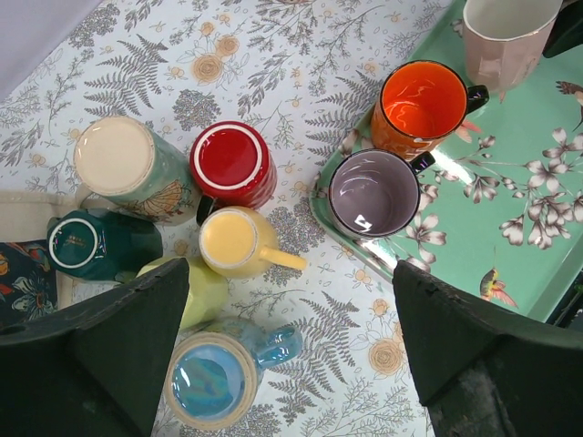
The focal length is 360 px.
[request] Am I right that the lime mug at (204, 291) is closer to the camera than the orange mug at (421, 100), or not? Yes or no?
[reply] Yes.
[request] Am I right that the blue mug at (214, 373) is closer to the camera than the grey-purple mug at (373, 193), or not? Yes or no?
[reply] Yes.
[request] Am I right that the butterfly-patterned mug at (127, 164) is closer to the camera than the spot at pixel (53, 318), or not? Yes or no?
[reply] No.
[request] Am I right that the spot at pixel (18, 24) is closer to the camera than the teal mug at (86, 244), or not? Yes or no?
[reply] No.
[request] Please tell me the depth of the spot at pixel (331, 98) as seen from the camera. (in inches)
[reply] About 18.0in.
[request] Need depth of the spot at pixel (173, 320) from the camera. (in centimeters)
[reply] About 13.1cm.
